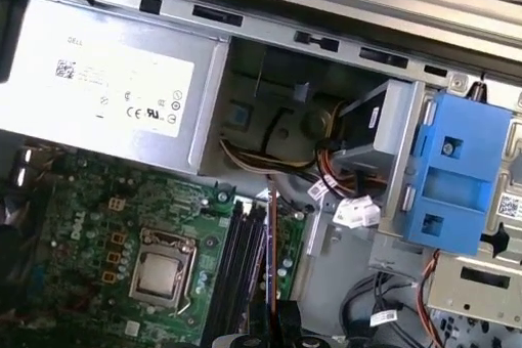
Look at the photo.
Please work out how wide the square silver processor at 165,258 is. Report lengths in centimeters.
I'd put it at 5 centimeters.
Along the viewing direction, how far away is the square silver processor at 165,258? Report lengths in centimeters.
Somewhere near 37 centimeters.
